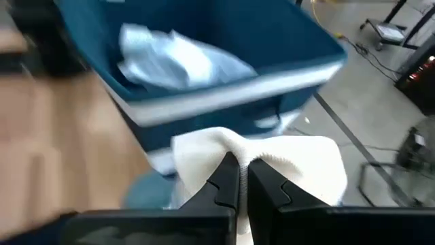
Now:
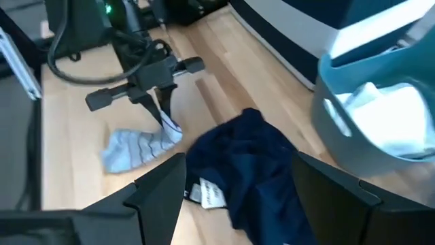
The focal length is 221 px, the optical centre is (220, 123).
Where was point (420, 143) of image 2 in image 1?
out of view
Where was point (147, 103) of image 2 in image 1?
out of view
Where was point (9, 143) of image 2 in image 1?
out of view
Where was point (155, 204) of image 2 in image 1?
on the gripper
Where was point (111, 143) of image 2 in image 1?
out of view
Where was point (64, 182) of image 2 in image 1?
out of view
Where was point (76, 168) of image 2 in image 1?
out of view
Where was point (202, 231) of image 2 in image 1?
out of view
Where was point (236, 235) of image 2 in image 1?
out of view
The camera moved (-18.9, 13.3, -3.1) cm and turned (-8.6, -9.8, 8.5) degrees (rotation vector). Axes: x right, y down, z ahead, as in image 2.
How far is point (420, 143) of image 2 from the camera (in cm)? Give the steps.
Match in image 1: out of view, so can't triangulate
Depth by eye: about 31.8 cm
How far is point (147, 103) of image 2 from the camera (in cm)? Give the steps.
Match in image 1: out of view, so can't triangulate
Depth by eye: about 33.0 cm
